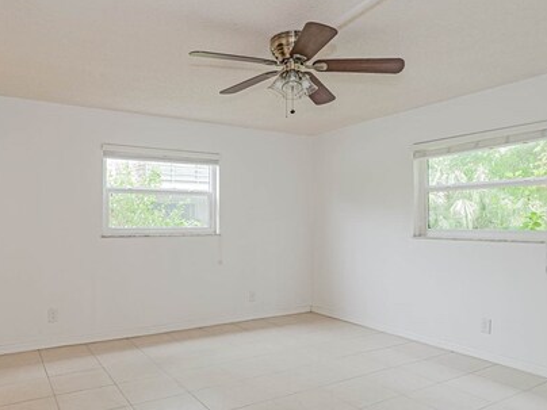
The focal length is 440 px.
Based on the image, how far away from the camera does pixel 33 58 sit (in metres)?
2.90

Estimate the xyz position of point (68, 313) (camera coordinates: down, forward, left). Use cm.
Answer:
(101, 394, 191)

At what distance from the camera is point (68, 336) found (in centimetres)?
393

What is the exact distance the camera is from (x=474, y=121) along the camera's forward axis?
381 cm

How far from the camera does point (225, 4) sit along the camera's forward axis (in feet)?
7.28

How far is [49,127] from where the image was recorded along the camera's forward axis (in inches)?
155

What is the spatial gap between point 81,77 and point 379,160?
2.94 m

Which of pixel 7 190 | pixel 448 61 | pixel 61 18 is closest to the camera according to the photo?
pixel 61 18

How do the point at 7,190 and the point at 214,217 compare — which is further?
the point at 214,217

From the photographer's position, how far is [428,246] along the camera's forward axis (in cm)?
416

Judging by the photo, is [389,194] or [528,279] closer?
[528,279]

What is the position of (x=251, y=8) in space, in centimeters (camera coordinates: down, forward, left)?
(-99, 226, 12)

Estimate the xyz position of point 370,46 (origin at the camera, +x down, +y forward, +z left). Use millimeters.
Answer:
(-964, 2761, -586)

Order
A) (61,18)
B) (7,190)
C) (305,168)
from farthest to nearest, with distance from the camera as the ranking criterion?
(305,168)
(7,190)
(61,18)

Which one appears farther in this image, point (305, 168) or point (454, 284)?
point (305, 168)

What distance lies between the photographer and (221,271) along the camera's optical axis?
4845 mm

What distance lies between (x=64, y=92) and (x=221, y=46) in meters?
1.70

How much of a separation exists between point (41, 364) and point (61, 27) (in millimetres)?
2551

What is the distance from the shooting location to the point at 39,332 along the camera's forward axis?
3.80 meters

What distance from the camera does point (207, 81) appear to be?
3.38 metres

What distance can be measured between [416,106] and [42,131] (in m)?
3.44

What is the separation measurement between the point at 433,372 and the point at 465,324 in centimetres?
70

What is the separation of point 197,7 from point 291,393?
2.40 m
